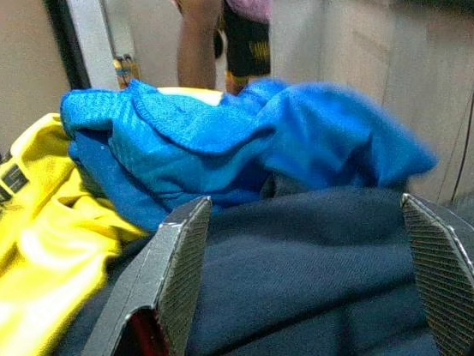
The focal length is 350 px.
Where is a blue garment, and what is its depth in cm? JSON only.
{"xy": [208, 139], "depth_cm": 20.9}
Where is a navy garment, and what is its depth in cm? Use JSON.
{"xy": [327, 275], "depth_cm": 16.0}
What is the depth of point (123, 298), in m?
0.067
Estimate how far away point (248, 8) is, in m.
1.124
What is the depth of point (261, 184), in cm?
22.8
